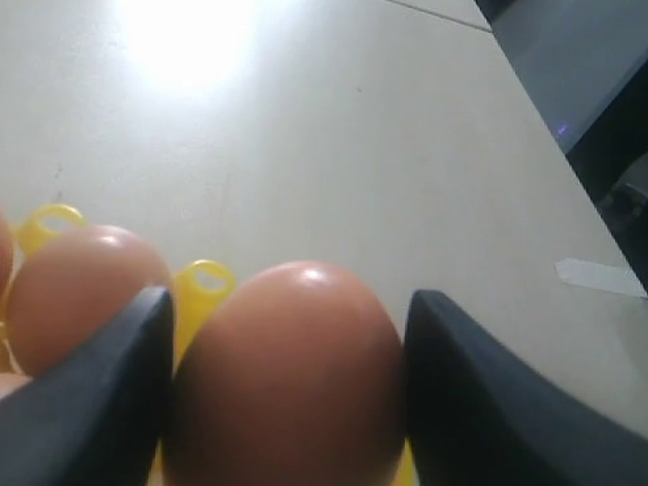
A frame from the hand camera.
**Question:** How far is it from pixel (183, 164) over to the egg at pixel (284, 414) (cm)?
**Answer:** Roughly 22.4 cm.

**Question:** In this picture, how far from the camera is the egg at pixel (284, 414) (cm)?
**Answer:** I'd say 10.1 cm.

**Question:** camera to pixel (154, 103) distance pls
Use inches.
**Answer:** Somewhere near 13.1 in.

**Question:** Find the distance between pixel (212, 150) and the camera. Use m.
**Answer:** Pixel (212, 150) sits about 0.322 m away.

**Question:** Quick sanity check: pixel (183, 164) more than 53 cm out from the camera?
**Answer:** no

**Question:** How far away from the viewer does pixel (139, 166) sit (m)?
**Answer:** Looks like 0.294 m.

